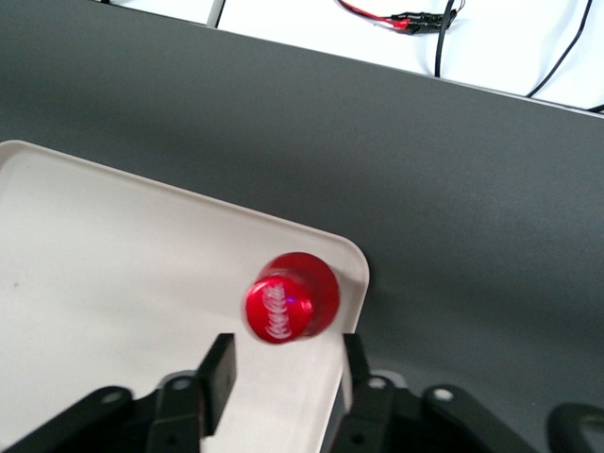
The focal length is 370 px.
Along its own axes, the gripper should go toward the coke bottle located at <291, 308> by 4 mm right and 23 mm up.
